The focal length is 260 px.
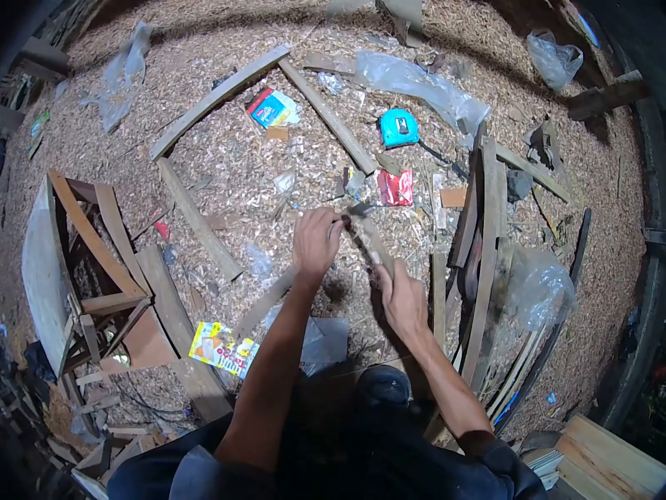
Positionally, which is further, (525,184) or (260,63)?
(525,184)

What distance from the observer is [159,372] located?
48.4 centimetres

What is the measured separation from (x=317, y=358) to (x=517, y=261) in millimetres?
488

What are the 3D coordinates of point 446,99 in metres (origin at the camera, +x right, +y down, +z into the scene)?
(0.249, -0.337, 0.461)

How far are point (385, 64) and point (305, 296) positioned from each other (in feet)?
1.651

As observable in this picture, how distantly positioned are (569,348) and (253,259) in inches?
40.36

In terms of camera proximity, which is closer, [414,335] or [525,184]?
[414,335]

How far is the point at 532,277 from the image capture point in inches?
12.27

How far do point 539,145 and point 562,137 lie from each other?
0.547 feet

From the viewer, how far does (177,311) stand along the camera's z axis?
1.504 ft

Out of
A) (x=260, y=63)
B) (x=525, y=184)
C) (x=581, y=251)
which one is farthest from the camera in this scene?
(x=581, y=251)

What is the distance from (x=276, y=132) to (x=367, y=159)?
0.188 m

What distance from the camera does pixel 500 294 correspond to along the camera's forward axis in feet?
1.385

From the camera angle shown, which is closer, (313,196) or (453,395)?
(453,395)

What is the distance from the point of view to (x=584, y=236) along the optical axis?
1.590ft

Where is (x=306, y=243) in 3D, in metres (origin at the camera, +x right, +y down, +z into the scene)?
(-0.045, -0.011, 0.435)

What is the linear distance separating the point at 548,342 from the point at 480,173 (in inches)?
21.56

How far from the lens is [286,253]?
1.588 ft

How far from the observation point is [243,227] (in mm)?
463

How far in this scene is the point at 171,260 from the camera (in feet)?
1.553

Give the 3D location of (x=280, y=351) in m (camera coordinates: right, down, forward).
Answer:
(-0.068, 0.129, 0.305)

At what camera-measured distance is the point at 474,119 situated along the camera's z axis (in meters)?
0.472

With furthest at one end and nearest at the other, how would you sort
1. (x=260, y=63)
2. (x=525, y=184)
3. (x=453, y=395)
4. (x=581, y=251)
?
(x=581, y=251), (x=525, y=184), (x=260, y=63), (x=453, y=395)
